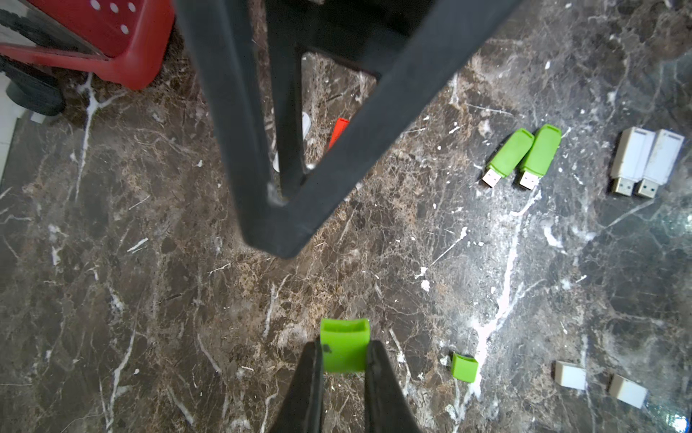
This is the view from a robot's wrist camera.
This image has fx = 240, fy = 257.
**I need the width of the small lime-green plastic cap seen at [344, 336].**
My estimate is 1.7 centimeters.

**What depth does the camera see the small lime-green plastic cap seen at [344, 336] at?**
Depth: 8.8 centimeters.

